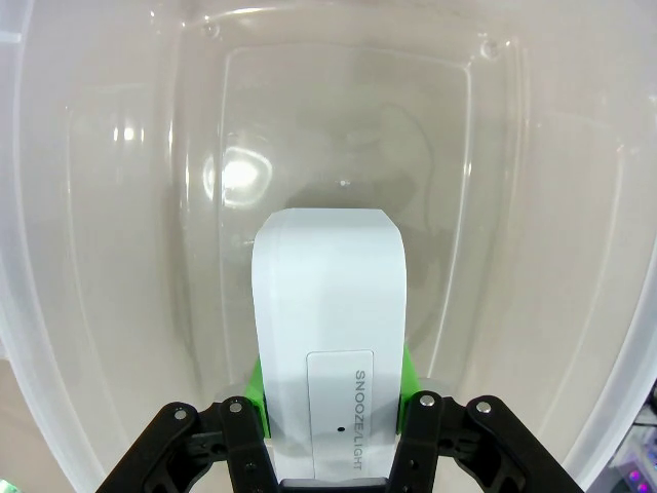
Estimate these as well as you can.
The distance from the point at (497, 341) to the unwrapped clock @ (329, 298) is 13.0 cm.
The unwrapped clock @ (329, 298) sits 11.2 cm from the camera.
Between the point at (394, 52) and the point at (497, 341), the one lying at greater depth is the point at (497, 341).
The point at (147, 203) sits 17.4 cm from the camera.
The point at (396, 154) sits 16.6 cm from the camera.
